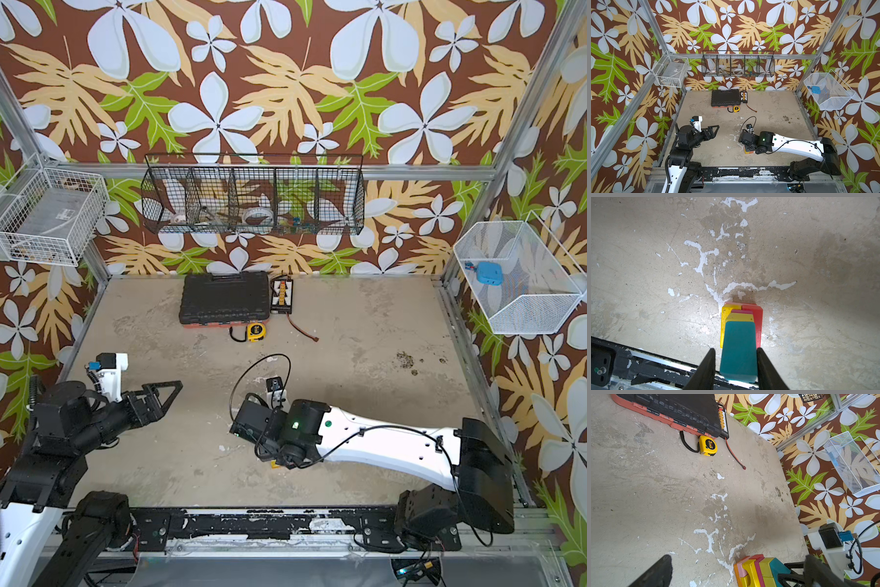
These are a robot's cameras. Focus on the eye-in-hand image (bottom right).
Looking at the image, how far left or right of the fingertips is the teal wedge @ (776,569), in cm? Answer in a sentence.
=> I need to move sideways to line up with the teal wedge @ (776,569), and the move is 8.7 cm right.
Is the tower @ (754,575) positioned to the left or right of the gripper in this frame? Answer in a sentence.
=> Aligning the TCP with the tower @ (754,575) requires a shift to the right.
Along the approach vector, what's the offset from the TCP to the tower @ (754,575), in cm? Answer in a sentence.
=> Along the gripper's pointing direction, the tower @ (754,575) lies ahead of the fingertips by 13.2 cm.
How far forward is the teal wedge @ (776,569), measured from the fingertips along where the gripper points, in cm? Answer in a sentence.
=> The teal wedge @ (776,569) lies ahead of the gripper tips, along the gripper axis, by 12.7 cm.
